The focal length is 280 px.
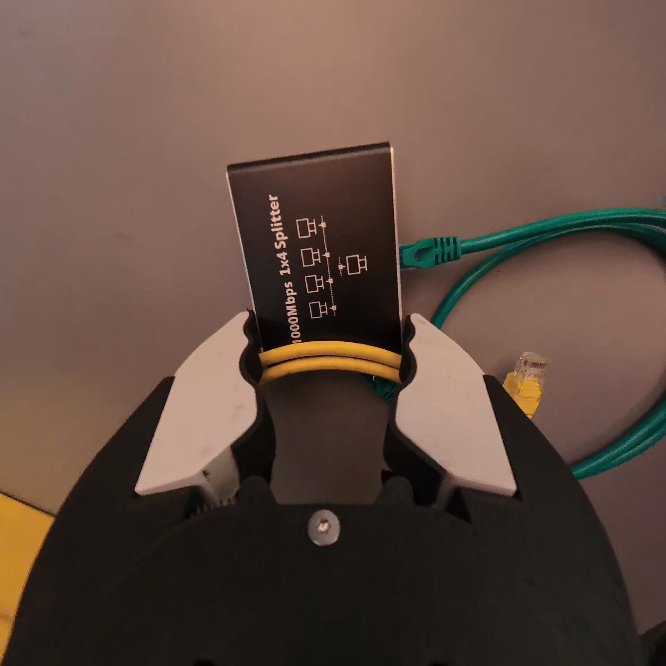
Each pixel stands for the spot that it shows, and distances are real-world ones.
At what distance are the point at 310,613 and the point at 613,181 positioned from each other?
0.627ft

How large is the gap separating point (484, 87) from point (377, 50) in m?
0.048

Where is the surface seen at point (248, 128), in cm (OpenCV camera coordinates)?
(-3.7, -9.0, 12.3)

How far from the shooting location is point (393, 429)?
72 mm

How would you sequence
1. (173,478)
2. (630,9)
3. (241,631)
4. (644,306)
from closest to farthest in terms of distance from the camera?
(241,631), (173,478), (630,9), (644,306)

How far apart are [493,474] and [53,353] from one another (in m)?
0.214

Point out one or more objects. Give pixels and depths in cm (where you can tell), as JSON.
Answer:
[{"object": "black switch", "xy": [313, 252], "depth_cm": 11.0}, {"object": "doubled yellow cord", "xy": [327, 360]}, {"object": "green cord", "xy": [540, 234]}, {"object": "grey table", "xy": [126, 180], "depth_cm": 13.0}]

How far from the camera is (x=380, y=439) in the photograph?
0.169 m

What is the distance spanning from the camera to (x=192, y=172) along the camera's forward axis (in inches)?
5.07

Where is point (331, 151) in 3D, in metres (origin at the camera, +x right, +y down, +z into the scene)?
(-0.001, -0.065, 0.099)

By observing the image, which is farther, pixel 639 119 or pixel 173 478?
pixel 639 119

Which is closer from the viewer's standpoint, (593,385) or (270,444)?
(270,444)

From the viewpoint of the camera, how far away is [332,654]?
0.037 metres

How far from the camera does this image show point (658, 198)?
12.8cm

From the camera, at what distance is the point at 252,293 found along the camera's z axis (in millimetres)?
116

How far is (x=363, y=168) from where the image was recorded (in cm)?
10.0

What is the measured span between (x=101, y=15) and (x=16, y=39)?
38 millimetres

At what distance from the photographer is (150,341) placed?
0.153 m
